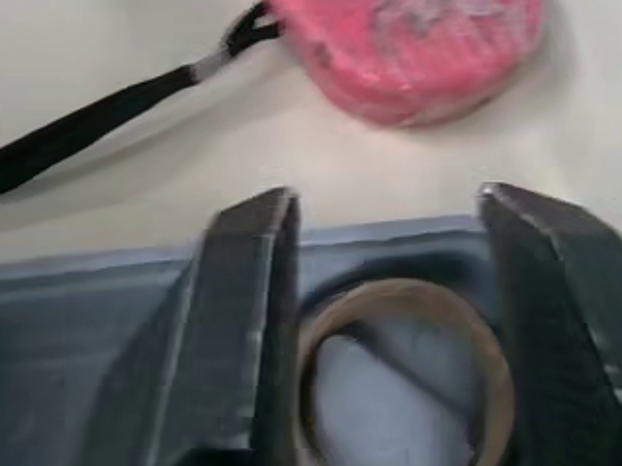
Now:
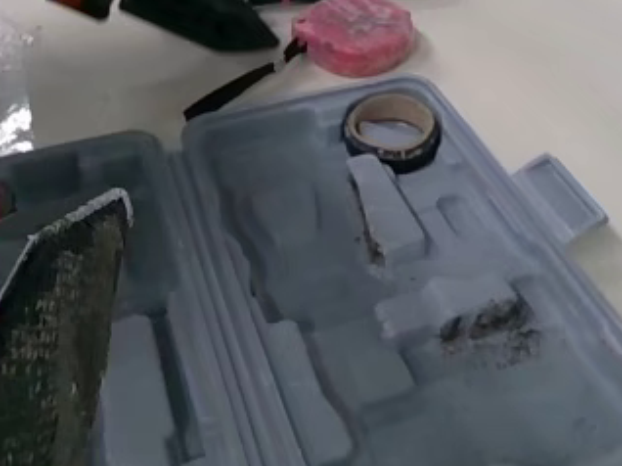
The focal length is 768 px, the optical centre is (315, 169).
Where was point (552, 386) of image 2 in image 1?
out of view
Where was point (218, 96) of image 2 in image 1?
[38, 149]
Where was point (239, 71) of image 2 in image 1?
[118, 69]
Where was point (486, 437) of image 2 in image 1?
out of view
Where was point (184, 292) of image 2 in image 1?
out of view
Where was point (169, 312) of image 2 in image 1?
out of view
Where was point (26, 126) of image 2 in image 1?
out of view
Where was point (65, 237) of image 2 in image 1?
on the gripper
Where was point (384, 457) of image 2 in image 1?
out of view
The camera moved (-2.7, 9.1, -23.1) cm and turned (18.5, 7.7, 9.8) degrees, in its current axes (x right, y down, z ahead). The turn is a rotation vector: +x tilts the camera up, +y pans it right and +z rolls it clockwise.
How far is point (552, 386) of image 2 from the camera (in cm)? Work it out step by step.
Match in image 1: out of view, so can't triangulate
Depth ≈ 24.7 cm
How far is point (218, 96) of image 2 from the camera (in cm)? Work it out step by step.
Match in image 1: (38, 149)
Lens distortion: small
With the camera's turn undone = (38, 149) rotated by (-18.5, -7.7, -9.8) degrees = (-83, 475)
Parallax in y = 475 − 96 = 379 px
Pixels from centre = 475 − 169 = 306 px
Depth = (focal length × move down − pixels from centre × move ahead) ÷ parallax = (768 × 9.1 − 306 × (-23.1)) ÷ 379 = (6988.8 − (-7068.6)) ÷ 379 = 14057.4 ÷ 379 = 37.1 cm
